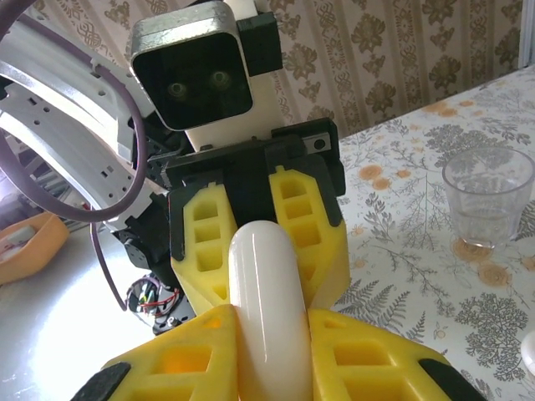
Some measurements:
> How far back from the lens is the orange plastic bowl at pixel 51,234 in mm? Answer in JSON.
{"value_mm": 722}
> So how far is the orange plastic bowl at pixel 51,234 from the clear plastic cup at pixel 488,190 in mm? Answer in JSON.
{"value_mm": 825}
